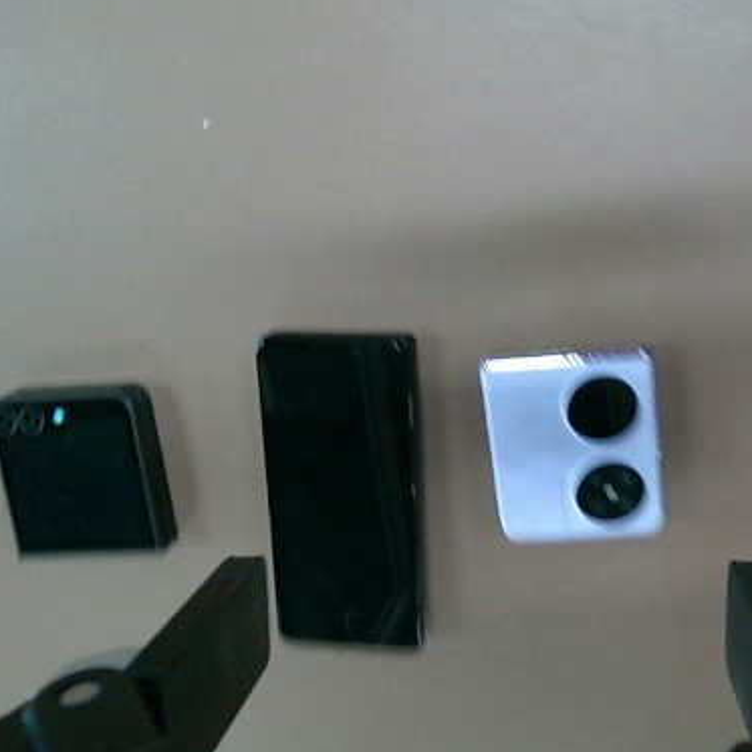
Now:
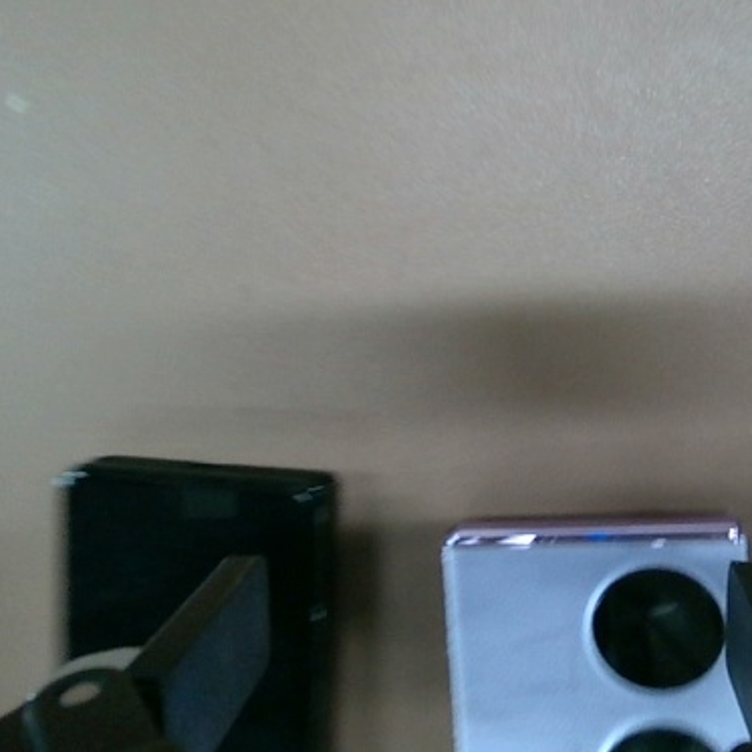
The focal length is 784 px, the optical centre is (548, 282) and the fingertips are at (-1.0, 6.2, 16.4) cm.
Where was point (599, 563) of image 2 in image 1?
[571, 369]
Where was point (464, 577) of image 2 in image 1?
[491, 385]
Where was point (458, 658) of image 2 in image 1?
[491, 430]
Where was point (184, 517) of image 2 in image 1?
[329, 360]
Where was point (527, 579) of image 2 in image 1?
[528, 384]
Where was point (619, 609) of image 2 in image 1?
[582, 398]
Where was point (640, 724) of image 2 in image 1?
[591, 458]
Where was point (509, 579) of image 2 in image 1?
[517, 385]
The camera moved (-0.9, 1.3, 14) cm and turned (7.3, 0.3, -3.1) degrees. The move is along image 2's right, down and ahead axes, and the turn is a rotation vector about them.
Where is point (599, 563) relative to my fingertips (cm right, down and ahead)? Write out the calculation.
Match in image 1: (571, 369)
Lens distortion: small
With the camera's turn undone = (571, 369) rotated by (-7.3, -0.3, 3.1) degrees = (560, 473)
Shift in y = 473 - 563 = -90 px
Pixels from centre = 473 - 282 = 191 px
Depth = (focal length × move down - pixels from centre × move ahead) / shift = (784 × 1.3 - 191 × 14) / (-90) = (1019.2 - 2674) / (-90) = -1654.8 / (-90) = 18.4 cm
Right of the camera = (x - centre x) × depth / focal length = (599 - 548) × 18.4 / 784 = 1.2 cm
Down from the camera = (y - centre y) × depth / focal length = (563 - 282) × 18.4 / 784 = 6.6 cm
Offset = (right, down, depth) - fingertips = (1.2, 6.6, 18.4) - (-1.0, 6.2, 16.4) = (2.2, 0.4, 2.0) cm
Would closing now pinch that exact spot? no
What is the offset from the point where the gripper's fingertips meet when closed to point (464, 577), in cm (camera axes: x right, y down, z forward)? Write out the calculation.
Match in image 1: (491, 385)
Lens distortion: small
With the camera's turn undone = (491, 385) rotated by (-7.3, -0.3, 3.1) degrees = (477, 485)
Shift in y = 485 - 577 = -92 px
Pixels from centre = 485 - 282 = 203 px
Depth = (focal length × move down - pixels from centre × move ahead) / shift = (784 × 1.3 - 203 × 14) / (-92) = (1019.2 - 2842) / (-92) = -1822.8 / (-92) = 19.8 cm
Right of the camera = (x - centre x) × depth / focal length = (464 - 548) × 19.8 / 784 = -2.1 cm
Down from the camera = (y - centre y) × depth / focal length = (577 - 282) × 19.8 / 784 = 7.5 cm
Offset = (right, down, depth) - fingertips = (-2.1, 7.5, 19.8) - (-1.0, 6.2, 16.4) = (-1.1, 1.3, 3.4) cm
Would closing now pinch that exact spot? no
